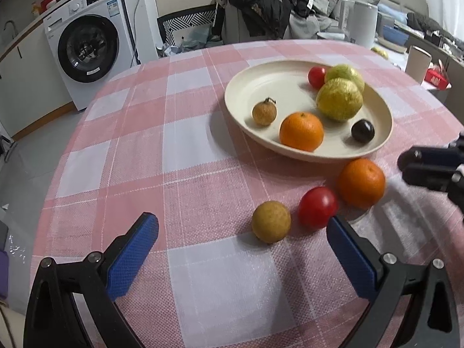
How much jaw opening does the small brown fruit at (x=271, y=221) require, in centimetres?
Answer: Around 3.0 cm
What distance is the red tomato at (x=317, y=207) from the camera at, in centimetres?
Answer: Around 14.4 cm
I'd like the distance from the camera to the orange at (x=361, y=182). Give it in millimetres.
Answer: Around 148 mm
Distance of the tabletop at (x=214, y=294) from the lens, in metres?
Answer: Around 0.127 m
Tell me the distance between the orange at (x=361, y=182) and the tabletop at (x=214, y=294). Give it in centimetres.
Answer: Around 15.0 cm
